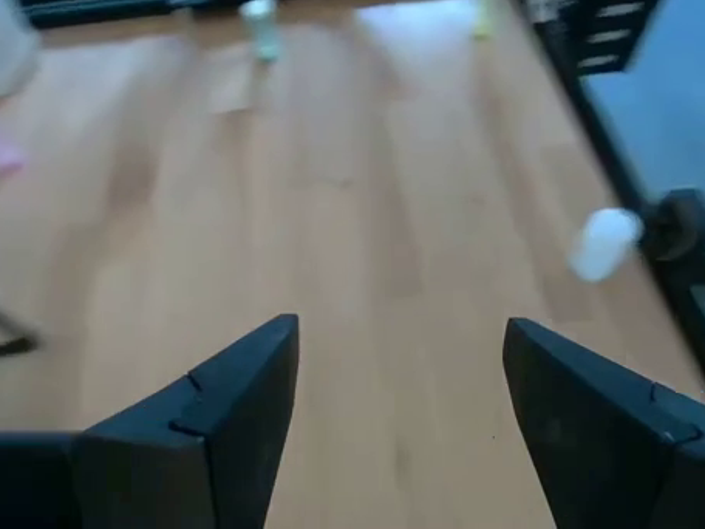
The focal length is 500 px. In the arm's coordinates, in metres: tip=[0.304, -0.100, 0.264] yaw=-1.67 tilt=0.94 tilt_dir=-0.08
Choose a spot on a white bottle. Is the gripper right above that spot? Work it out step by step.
White bottle: at (613, 228)
Spot straight below the gripper: (384, 512)
Offset right in the picture ≈ 0.174 m
Offset up in the picture ≈ 0.180 m
Picture right, in the arm's axes = (cos(yaw), sin(yaw)) = (cos(-1.67), sin(-1.67)) = (-0.099, -0.995)
Picture up, in the arm's axes = (-sin(yaw), cos(yaw)) = (0.995, -0.099)
Move = offset right × picture right + offset up × picture up = 0.174 × (-0.099, -0.995) + 0.180 × (0.995, -0.099) = (0.162, -0.191) m
Goal = tip + move = (0.304, -0.100) + (0.162, -0.191) = (0.466, -0.291) m
Length of the move = √(0.162² + (-0.191)²) = 0.250 m
Lined up (within 0.02 m)? 0.250 ≥ 0.02, so no
